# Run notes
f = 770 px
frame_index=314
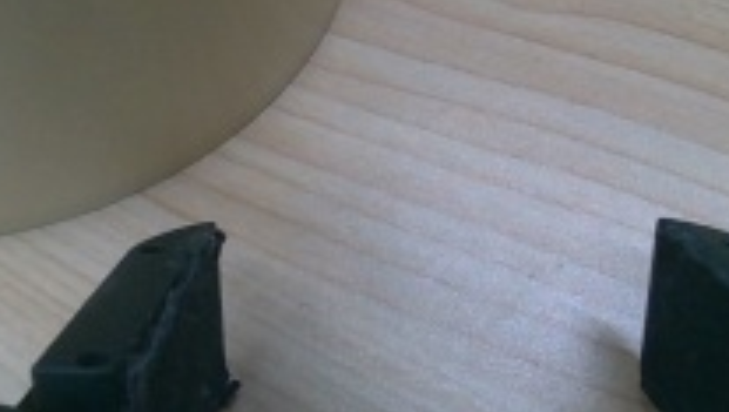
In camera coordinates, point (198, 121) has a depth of 121mm.
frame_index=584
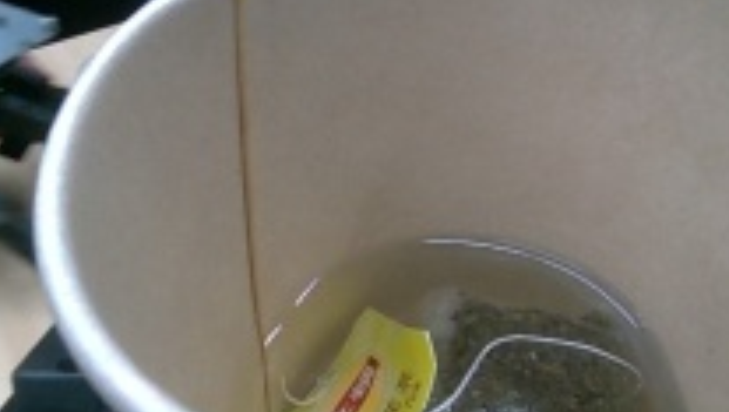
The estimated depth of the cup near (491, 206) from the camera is 128mm.
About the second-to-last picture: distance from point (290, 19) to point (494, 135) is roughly 39mm
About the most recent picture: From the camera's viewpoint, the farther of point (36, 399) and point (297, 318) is point (297, 318).
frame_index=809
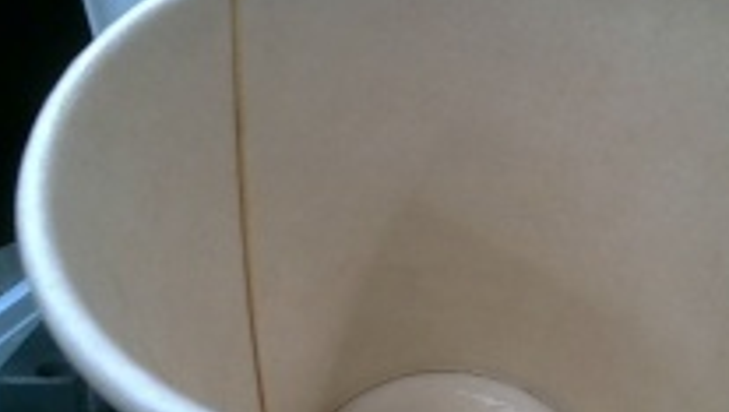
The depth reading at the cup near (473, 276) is 139mm.
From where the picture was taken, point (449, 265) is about 138mm away.
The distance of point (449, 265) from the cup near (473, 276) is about 5mm.
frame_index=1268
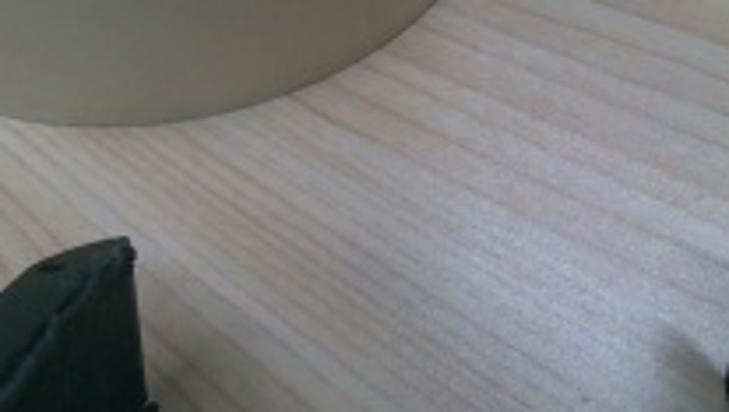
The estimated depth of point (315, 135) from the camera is 125mm.
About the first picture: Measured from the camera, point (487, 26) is 144mm away.
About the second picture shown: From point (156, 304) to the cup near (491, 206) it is 65mm.
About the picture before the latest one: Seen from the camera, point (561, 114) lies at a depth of 103mm.
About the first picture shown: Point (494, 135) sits 130mm from the camera.
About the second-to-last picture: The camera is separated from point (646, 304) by 108mm.
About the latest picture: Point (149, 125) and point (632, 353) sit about 82mm from each other.
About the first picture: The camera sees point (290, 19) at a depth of 127mm.
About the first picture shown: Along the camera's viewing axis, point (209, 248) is 87mm out.
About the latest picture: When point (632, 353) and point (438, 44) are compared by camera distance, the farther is point (438, 44).
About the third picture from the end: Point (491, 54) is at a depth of 103mm.
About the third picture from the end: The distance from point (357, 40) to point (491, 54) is 18mm.
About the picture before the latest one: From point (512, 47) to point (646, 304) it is 41mm.
